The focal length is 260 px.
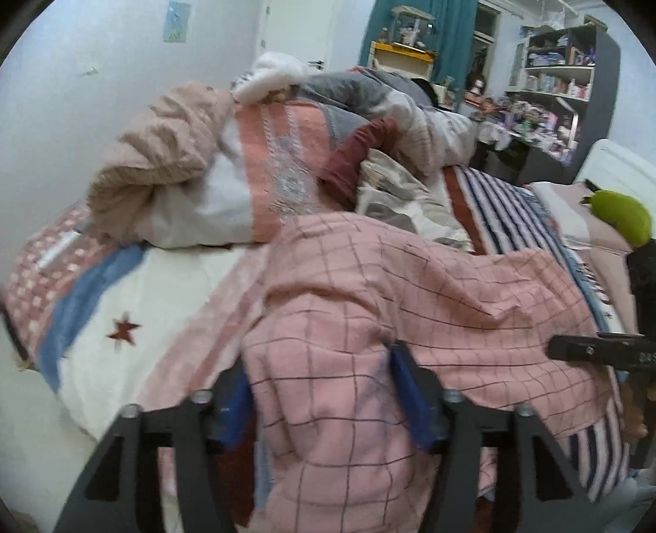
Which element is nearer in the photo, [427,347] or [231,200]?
[427,347]

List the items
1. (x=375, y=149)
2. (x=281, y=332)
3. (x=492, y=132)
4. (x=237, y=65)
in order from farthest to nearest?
(x=237, y=65)
(x=492, y=132)
(x=375, y=149)
(x=281, y=332)

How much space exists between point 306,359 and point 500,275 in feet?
0.58

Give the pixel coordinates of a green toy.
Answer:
(620,217)

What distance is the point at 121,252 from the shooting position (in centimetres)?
31.1

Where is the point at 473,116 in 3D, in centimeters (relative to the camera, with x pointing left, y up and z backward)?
(-160.6, 168.4, -223.2)

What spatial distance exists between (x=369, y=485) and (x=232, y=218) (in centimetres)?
34.6

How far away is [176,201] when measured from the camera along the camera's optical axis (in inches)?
12.63

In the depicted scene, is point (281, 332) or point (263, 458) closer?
point (281, 332)

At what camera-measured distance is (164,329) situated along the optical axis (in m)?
0.24

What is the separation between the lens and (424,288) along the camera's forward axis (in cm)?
14.4

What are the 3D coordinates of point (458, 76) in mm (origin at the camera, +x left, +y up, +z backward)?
(-1369, 2025, -1956)

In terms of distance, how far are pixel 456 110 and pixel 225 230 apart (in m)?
2.98

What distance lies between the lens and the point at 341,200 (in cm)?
41.4

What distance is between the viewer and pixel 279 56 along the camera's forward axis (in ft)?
1.31

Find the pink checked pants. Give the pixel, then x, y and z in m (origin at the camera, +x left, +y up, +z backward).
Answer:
(394, 289), at (-0.033, -0.011, -0.129)

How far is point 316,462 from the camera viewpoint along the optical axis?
0.07m

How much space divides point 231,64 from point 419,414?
3.17 m

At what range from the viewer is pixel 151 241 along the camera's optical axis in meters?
0.33
